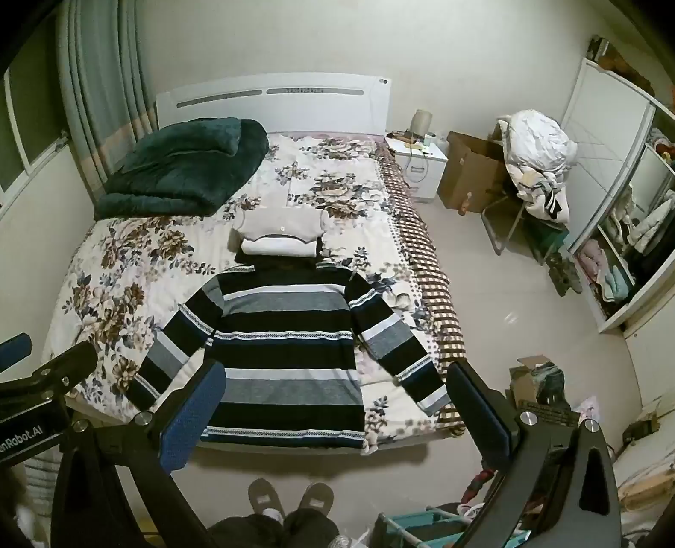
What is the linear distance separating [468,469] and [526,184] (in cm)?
167.6

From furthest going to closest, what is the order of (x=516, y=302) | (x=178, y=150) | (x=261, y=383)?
(x=516, y=302), (x=178, y=150), (x=261, y=383)

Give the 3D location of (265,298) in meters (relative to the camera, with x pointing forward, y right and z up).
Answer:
(0.801, -0.227, -0.076)

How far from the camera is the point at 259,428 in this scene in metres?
0.58

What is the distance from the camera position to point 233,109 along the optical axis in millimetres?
1555

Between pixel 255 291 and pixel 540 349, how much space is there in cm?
171.0

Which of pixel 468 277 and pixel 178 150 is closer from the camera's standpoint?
pixel 178 150

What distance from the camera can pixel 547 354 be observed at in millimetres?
1255

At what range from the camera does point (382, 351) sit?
717mm

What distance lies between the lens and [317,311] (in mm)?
779

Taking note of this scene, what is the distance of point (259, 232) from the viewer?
34.34 inches

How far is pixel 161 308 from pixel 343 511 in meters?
1.06

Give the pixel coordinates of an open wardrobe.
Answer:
(629,235)

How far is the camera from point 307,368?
678 mm

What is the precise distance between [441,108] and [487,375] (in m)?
1.93

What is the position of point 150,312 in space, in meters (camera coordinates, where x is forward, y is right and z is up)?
(0.734, -0.645, -0.124)

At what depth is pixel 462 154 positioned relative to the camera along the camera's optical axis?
66.98 inches
